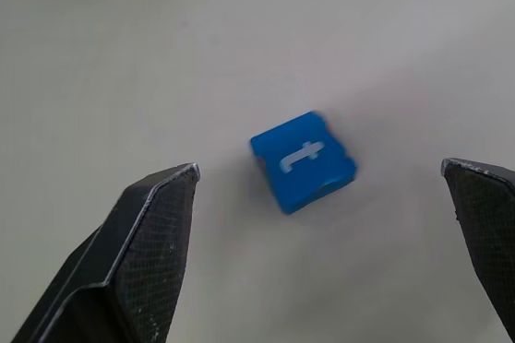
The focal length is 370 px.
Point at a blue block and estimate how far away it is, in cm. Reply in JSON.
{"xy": [306, 165], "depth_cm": 13.3}
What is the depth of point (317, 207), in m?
0.14
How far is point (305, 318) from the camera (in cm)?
10.7
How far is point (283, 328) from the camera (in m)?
0.10
